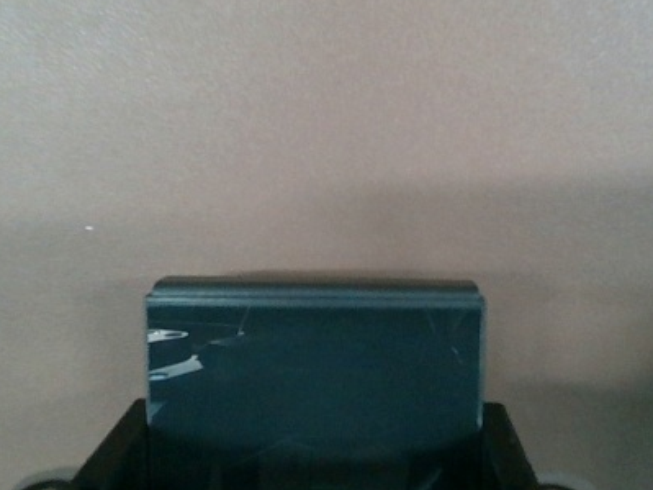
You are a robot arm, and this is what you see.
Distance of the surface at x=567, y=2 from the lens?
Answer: approximately 15 cm
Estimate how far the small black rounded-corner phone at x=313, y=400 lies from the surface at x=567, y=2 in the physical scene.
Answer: approximately 11 cm
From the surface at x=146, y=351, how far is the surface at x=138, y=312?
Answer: approximately 4 cm
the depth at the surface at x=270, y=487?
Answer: approximately 14 cm
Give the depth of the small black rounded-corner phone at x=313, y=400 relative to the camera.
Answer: approximately 14 cm
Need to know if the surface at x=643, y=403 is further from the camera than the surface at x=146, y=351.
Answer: yes
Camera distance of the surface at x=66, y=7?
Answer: approximately 16 cm
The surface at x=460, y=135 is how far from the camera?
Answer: approximately 16 cm
